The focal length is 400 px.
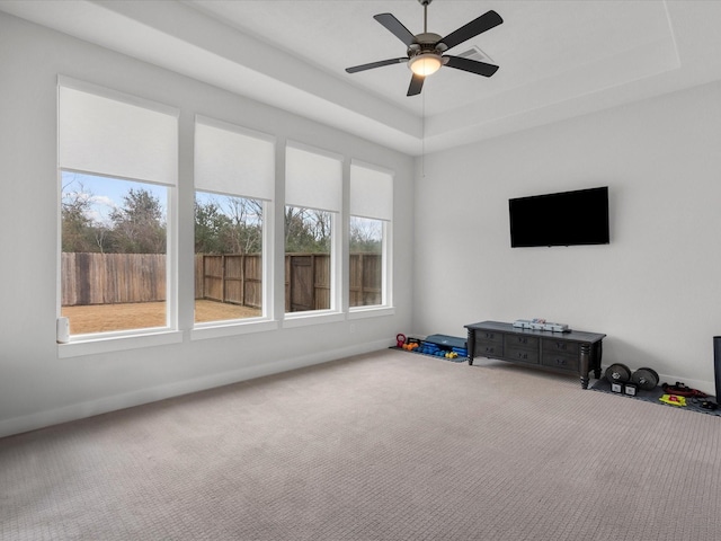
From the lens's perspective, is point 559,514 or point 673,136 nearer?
point 559,514

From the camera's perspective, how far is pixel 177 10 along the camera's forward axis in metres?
3.21

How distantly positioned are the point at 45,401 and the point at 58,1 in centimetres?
291

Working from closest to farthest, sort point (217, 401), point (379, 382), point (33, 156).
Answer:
point (33, 156) → point (217, 401) → point (379, 382)

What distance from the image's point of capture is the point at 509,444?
112 inches

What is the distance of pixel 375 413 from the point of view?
3428 mm

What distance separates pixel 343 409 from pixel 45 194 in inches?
115

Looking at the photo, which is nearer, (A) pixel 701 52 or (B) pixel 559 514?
(B) pixel 559 514

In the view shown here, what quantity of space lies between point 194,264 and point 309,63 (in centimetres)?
238

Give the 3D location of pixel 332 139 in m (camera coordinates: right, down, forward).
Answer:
(-0.36, -1.72, 5.26)

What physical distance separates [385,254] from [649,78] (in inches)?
147

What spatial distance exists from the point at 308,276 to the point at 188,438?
103 inches

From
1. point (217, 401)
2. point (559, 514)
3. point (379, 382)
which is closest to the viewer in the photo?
point (559, 514)

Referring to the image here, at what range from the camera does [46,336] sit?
3.10 metres

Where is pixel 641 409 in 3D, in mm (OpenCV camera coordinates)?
(2484, 1229, 3545)

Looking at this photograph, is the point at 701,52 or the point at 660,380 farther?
the point at 660,380

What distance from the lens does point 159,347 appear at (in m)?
3.70

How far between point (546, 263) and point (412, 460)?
11.3ft

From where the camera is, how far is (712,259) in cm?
393

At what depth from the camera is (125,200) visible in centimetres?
361

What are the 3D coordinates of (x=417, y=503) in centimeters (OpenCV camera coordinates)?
(30, 124, 213)

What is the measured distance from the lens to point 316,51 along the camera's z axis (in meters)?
3.96

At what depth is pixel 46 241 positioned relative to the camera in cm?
311
